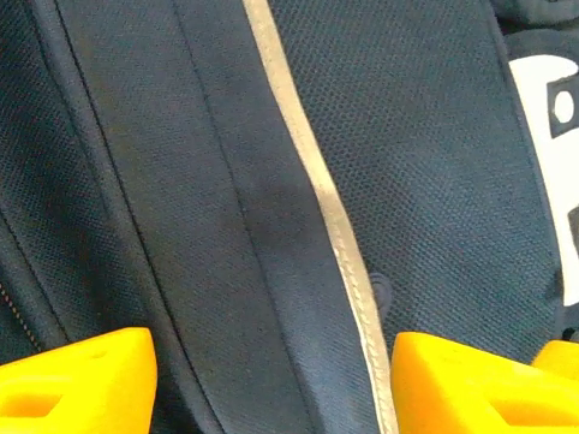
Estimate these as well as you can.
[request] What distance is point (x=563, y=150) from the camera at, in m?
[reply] About 0.219 m from the camera.
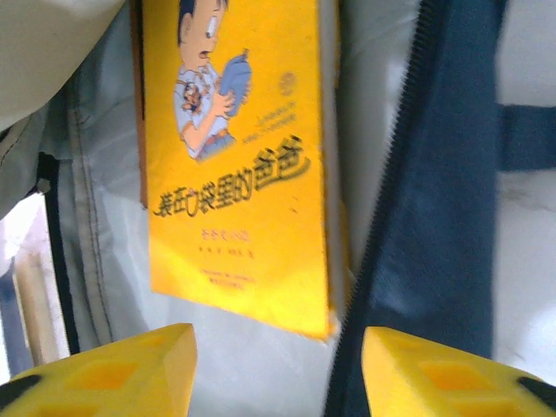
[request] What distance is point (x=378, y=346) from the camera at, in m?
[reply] About 0.080 m from the camera.
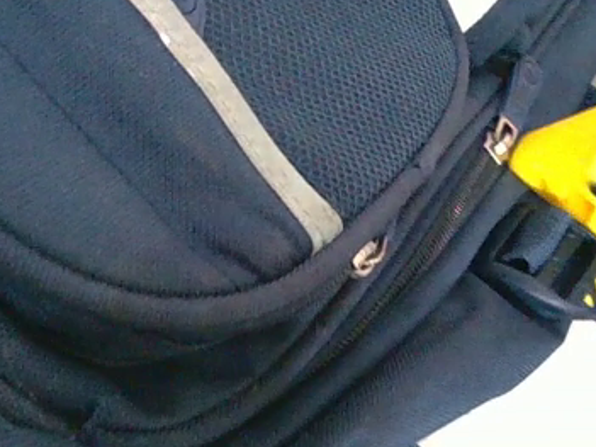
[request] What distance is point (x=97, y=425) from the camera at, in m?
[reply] About 0.105 m from the camera.
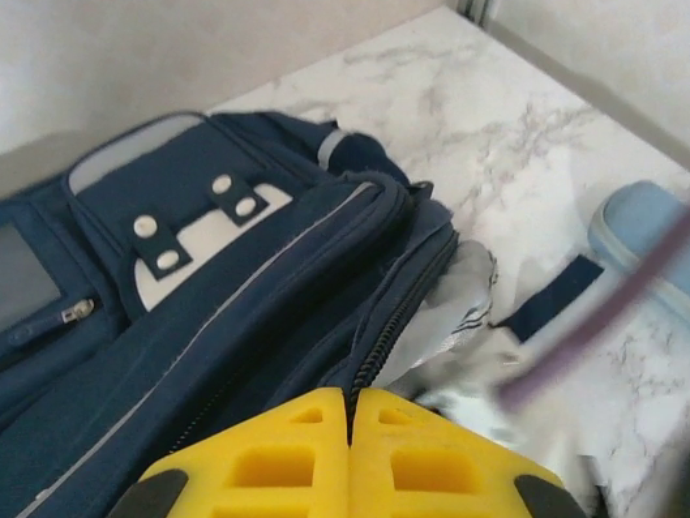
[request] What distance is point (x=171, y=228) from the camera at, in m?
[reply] About 0.343 m from the camera.
